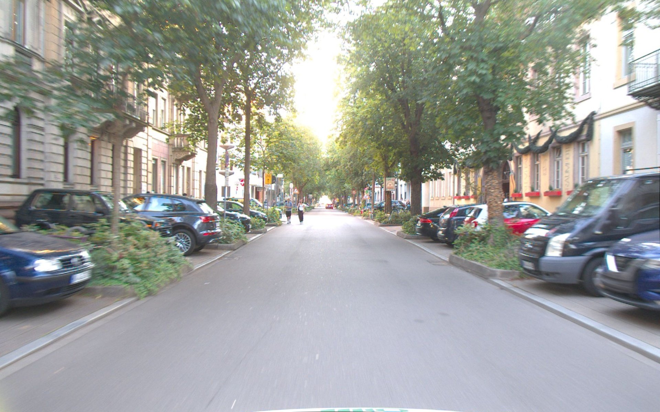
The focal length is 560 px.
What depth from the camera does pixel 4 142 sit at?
16653mm

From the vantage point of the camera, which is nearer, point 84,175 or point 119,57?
point 119,57

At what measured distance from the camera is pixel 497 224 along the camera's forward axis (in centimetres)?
1461

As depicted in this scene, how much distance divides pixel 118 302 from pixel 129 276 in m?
0.63

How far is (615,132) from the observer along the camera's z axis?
1958cm

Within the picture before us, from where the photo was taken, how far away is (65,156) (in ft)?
68.7

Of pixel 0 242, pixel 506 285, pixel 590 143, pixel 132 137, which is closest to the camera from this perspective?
pixel 0 242

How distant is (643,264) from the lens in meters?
6.96

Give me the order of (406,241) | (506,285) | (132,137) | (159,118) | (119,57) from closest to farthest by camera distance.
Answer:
1. (119,57)
2. (506,285)
3. (406,241)
4. (132,137)
5. (159,118)

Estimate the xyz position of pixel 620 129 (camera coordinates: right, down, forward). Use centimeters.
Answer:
(980, -241, 1910)

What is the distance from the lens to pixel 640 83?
1786cm

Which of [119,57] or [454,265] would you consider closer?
[119,57]

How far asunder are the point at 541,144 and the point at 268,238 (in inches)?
512

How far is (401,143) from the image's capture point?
25.3 meters

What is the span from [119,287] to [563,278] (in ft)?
23.8

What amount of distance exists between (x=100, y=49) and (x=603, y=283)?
787 cm

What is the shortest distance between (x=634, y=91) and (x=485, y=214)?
20.2 ft

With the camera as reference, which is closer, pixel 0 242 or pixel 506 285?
pixel 0 242

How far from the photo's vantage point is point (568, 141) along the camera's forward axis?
2285cm

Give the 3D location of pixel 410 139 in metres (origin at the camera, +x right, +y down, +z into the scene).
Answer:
(3.28, -2.67, 24.40)

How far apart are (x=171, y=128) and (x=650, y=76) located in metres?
26.3

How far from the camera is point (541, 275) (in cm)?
950

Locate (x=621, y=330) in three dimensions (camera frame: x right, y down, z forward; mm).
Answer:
(3552, 1518, 6889)
